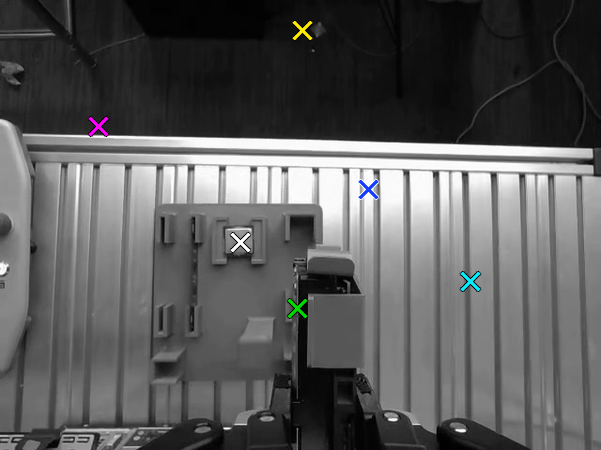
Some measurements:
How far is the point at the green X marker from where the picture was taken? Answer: 5.3 in.
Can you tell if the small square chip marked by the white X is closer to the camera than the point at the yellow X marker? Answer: Yep.
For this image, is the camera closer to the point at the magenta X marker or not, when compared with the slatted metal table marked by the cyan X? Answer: Nope.
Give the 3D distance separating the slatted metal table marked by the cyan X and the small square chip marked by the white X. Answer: 11.8 in.
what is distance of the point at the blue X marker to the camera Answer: 18.9 in.
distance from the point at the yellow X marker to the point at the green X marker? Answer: 54.9 in.
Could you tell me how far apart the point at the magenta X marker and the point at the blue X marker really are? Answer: 45.1 in.
